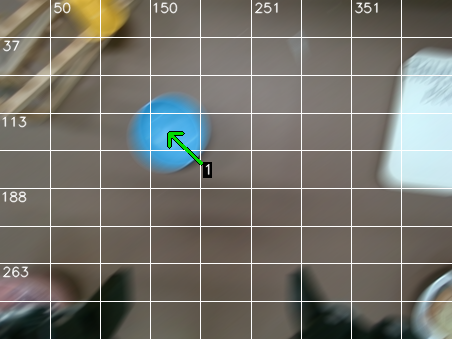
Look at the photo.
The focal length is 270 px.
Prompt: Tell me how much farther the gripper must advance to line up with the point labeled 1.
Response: about 39.0 cm

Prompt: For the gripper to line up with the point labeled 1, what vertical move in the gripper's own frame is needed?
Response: up by 10.6 cm

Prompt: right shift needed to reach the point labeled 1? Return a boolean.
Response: false

